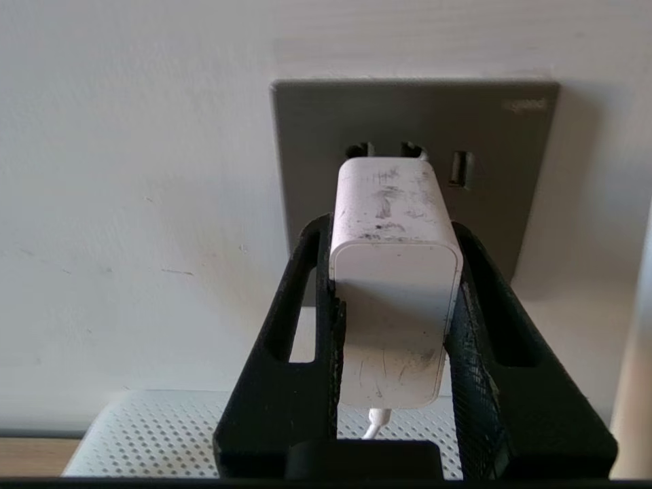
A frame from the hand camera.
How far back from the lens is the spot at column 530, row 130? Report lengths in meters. About 0.139m.
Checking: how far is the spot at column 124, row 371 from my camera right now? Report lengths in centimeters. About 22.4cm.
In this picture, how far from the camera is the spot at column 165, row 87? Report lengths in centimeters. About 15.2cm.
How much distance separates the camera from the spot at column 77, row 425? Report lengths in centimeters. About 24.8cm.
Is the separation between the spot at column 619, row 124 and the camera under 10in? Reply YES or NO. YES.
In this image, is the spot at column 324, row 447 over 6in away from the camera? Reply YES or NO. NO.
